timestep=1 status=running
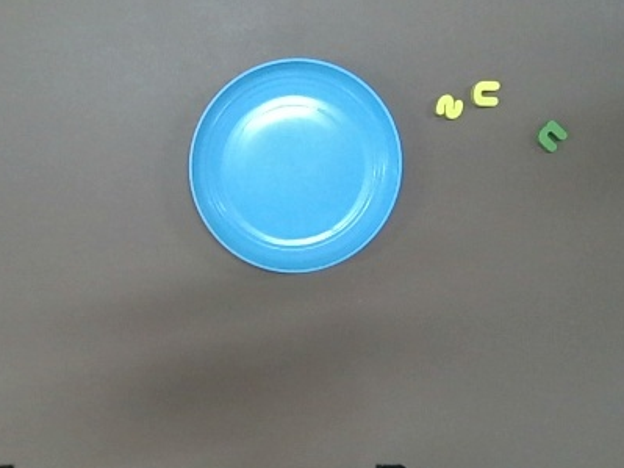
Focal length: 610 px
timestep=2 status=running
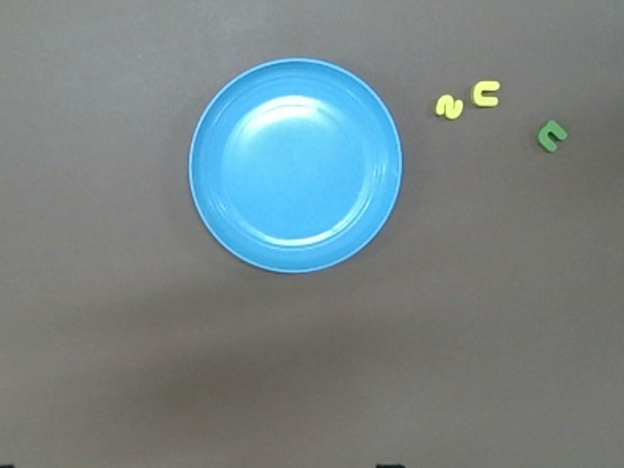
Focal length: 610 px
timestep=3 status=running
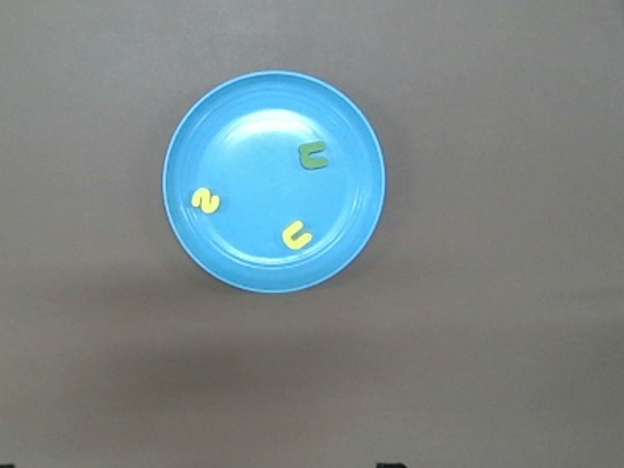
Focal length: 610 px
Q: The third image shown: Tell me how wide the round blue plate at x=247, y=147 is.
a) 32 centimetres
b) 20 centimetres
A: b
